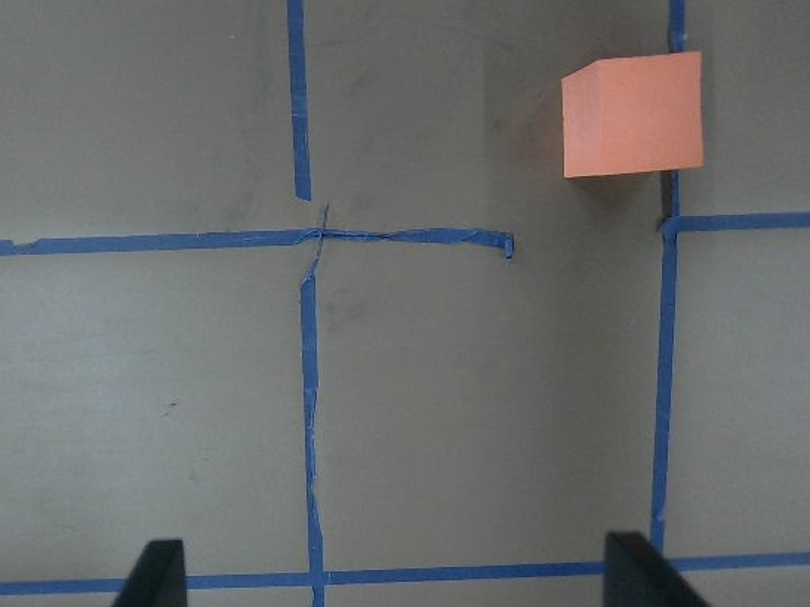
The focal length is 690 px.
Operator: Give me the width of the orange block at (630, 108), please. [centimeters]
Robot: 7.6 centimeters
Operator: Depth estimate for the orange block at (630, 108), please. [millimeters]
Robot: 377 millimeters
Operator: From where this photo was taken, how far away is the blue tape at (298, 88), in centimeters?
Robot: 43.0 centimeters
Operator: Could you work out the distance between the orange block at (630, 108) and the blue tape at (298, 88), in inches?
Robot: 7.7 inches
